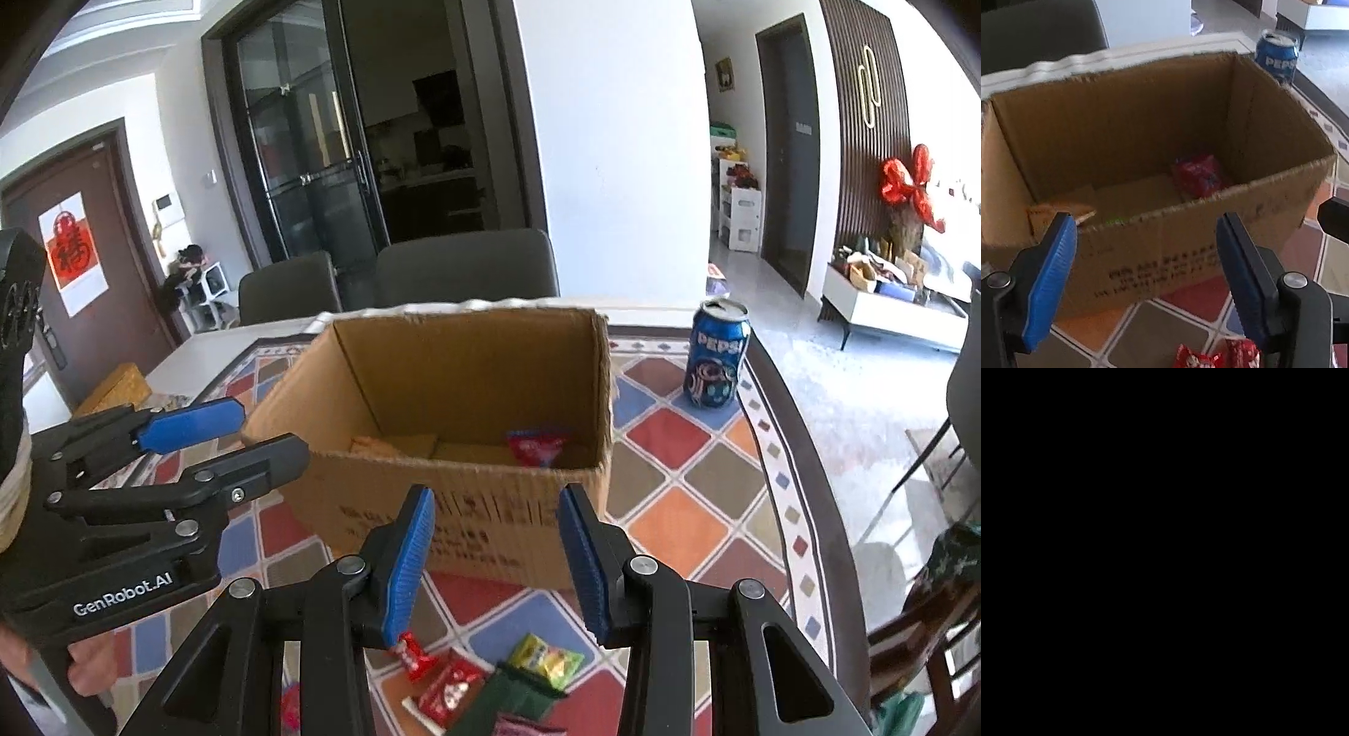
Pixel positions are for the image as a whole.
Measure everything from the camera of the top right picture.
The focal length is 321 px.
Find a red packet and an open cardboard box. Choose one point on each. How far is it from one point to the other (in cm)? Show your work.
Red packet: at (1200, 174), depth ≈ 31.5 cm
Open cardboard box: at (1171, 253), depth ≈ 19.5 cm
Gap in the image plane ≈ 5.2 cm
Depth gap = 31.5 − 19.5 = 12.0 cm
Total distance = √(gap in the image plane² + depth gap²) = √(5.2² + 12.0²) = 13.1 cm
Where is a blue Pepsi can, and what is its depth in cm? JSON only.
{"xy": [1275, 62], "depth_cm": 40.3}
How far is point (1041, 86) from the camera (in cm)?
25.1
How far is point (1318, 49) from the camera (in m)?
2.193
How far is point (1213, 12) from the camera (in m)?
2.762
